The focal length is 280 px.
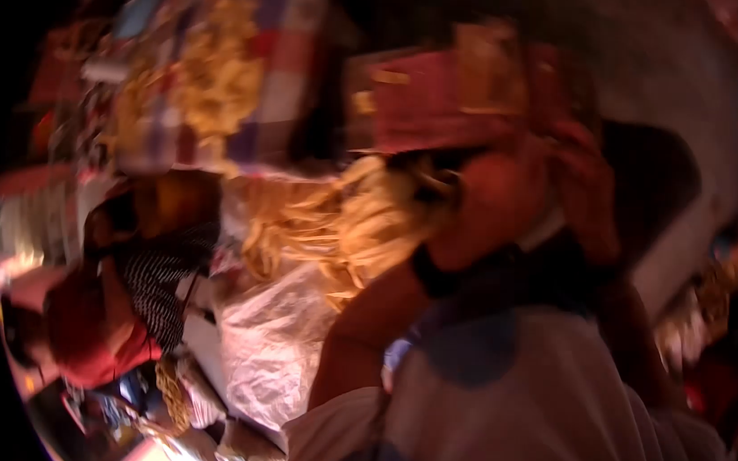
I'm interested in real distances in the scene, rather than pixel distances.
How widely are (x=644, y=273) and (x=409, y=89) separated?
405 millimetres

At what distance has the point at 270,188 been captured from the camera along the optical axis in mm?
714

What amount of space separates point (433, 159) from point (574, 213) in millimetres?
244

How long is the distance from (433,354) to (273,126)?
362mm

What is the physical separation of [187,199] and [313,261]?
0.594m

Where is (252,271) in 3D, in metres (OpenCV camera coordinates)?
(-0.340, 0.115, 0.741)

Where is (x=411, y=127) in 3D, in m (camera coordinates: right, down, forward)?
(0.055, -0.143, 0.361)

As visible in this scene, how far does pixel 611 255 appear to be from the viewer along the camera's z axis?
206 mm

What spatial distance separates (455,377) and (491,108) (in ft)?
1.067

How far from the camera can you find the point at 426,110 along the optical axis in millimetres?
350

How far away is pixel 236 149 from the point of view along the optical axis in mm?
358

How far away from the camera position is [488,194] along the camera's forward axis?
237 millimetres

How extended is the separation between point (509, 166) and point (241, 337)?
2.829 ft

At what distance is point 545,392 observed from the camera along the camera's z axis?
0.156m

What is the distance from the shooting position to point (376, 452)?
0.496ft

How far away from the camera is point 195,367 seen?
4.074 ft

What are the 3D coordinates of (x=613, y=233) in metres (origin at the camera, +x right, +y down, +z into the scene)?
(0.252, 0.001, 0.204)

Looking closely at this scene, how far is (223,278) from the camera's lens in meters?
0.867
